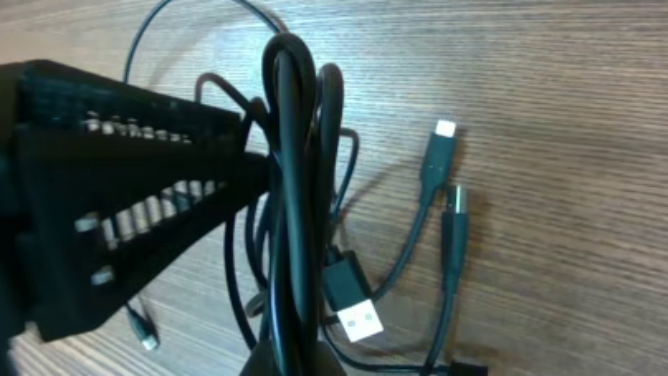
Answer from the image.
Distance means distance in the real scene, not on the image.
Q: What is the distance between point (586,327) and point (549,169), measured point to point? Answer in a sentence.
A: My estimate is 66 millimetres.
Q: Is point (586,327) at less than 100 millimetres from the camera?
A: No
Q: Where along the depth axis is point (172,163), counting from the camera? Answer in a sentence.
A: I'd estimate 160 millimetres.
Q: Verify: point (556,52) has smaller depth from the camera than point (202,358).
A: Yes
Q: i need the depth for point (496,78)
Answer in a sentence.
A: The camera is 253 millimetres from point (496,78).
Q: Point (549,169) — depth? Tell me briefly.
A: Roughly 238 millimetres.
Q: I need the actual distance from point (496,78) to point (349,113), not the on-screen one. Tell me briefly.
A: About 77 millimetres apart.
